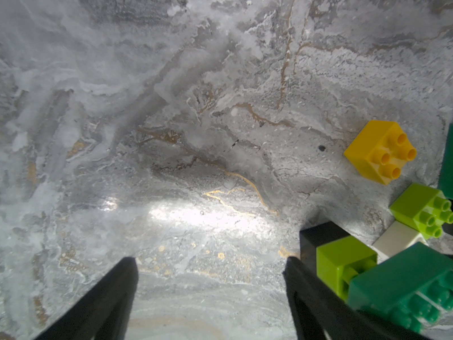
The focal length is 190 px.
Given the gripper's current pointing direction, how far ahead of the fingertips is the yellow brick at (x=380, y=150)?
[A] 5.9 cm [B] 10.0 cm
A
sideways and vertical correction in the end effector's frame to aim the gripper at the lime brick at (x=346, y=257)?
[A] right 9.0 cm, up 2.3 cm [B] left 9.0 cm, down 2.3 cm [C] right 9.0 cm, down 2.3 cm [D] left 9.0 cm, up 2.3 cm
C
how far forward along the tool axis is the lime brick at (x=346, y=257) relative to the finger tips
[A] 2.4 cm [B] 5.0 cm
A
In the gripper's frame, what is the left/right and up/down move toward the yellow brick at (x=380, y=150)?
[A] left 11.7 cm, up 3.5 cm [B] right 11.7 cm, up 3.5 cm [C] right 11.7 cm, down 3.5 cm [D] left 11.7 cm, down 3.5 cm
B
